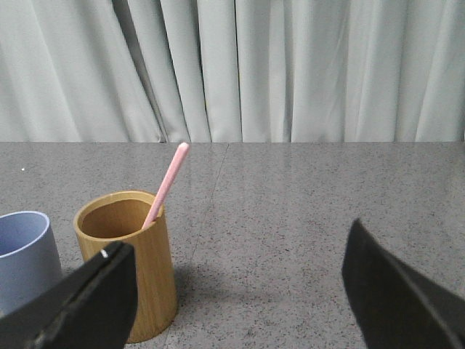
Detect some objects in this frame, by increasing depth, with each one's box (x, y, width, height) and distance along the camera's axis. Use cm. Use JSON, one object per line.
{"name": "pink stick", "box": [142, 143, 48, 86], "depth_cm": 27.7}
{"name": "light blue cup", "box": [0, 211, 62, 105], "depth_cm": 34.6}
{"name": "brown cup", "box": [74, 190, 103, 152], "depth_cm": 37.3}
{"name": "white curtain", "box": [0, 0, 465, 142], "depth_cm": 75.2}

